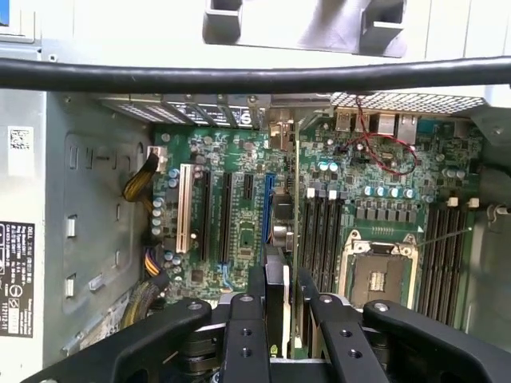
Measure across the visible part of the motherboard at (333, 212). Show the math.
True size ≈ 31.5 cm
Edges: (153, 199), (471, 223)
Size in the image = √((471 - 153)² + (223 - 199)²) = 319 px
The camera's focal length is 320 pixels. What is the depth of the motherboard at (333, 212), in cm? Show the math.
Depth = focal length · true size / size in the image = 320 · 31.5 / 319 = 31.6 cm
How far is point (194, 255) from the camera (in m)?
0.317
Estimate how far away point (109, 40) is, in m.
0.154
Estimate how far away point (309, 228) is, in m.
0.311
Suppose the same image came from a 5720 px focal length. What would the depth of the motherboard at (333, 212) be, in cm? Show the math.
Depth = focal length · true size / size in the image = 5720 · 31.5 / 319 = 564.8 cm
